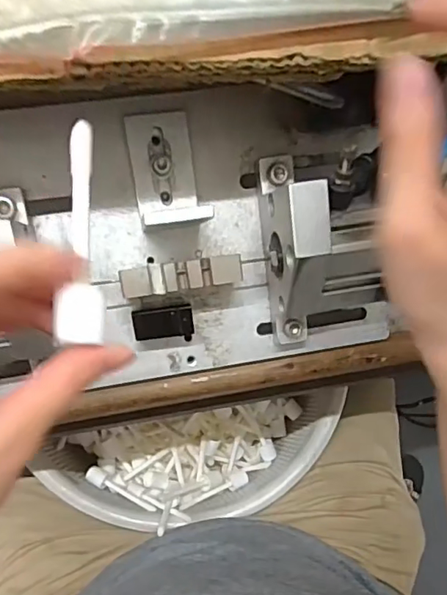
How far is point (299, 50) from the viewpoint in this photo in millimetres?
265

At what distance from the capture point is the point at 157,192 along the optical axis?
0.342 m

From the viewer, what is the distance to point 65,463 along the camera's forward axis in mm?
527

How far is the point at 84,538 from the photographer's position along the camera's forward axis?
1.501ft

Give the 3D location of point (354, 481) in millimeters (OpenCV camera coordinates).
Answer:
(133, 188, 502)

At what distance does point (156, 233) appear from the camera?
34.8 cm

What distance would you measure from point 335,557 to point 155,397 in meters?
0.225

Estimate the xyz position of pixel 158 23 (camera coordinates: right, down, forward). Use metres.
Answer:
(-0.025, -0.098, 0.242)

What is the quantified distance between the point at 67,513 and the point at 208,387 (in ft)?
0.767

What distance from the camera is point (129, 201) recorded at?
1.122 feet

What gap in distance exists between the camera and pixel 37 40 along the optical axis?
0.781 feet

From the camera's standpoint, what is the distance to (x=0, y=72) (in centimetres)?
24.5

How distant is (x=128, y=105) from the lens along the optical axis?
1.096 feet

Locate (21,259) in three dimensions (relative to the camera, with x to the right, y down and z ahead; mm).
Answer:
(-66, -9, 183)

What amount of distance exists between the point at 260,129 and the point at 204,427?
1.053ft

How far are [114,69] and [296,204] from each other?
100 mm

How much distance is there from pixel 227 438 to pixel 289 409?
3.22 inches
